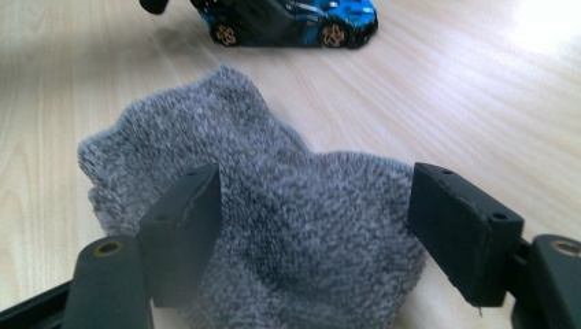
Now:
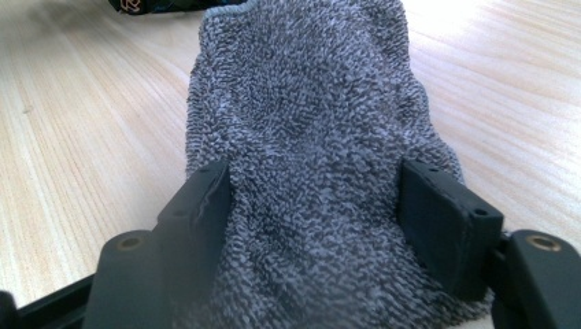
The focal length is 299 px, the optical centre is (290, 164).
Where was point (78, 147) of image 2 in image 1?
hidden
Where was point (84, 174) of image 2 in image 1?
hidden
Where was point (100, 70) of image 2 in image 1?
hidden
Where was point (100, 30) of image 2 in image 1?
[197, 57]
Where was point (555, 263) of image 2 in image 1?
on the gripper
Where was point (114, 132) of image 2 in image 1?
hidden
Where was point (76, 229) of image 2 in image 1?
hidden
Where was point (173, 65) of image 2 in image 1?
hidden
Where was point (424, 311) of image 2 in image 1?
out of view
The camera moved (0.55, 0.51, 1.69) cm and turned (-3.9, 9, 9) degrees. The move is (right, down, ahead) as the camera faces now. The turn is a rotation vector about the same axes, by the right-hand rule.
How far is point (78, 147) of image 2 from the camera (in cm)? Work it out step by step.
In image 1: hidden, so can't triangulate
Depth by eye ≈ 14.8 cm
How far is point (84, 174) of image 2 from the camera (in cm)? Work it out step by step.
In image 1: hidden, so can't triangulate
Depth by eye ≈ 13.8 cm
